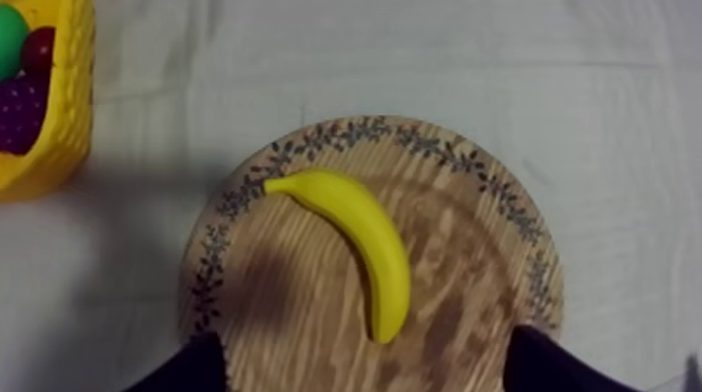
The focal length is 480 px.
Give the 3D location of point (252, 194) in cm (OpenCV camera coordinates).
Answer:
(-8.3, -0.1, 39.5)

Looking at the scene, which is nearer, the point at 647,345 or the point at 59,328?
the point at 59,328

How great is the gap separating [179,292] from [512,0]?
435 mm

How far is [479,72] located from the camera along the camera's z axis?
1.439ft

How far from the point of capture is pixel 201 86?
405 millimetres

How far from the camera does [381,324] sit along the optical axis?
38.9 centimetres

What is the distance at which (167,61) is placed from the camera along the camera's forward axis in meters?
0.40

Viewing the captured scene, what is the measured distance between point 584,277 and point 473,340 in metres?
0.13

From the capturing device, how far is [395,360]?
1.302ft

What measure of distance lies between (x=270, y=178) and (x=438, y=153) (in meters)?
0.15

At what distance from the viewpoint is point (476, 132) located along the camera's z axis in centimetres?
43.1

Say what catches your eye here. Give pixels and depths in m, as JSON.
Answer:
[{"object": "board", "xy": [471, 322], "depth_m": 0.403}, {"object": "banana", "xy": [360, 240], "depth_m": 0.387}]

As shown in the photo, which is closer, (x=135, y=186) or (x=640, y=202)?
(x=135, y=186)

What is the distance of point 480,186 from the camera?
415 millimetres

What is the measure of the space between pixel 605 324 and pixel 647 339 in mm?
67

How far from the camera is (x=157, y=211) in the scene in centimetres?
38.8

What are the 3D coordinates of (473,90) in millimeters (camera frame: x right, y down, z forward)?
(116, -100, 436)

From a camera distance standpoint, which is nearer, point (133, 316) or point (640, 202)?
point (133, 316)
